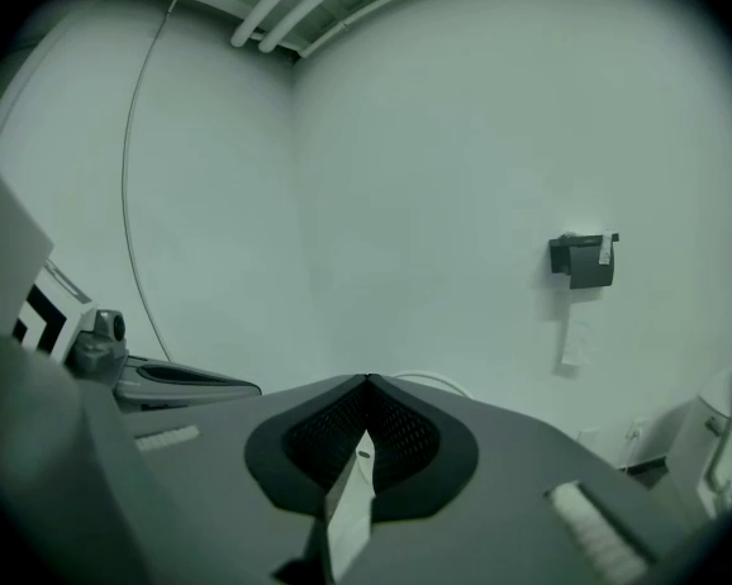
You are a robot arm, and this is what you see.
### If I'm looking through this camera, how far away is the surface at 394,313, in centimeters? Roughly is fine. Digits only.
77

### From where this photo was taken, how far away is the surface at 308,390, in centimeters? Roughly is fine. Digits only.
8

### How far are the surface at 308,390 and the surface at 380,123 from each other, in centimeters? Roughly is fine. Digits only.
93

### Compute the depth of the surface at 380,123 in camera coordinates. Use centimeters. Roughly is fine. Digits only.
63

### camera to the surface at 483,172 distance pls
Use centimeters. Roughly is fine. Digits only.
49

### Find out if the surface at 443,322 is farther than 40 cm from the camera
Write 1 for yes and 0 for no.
1

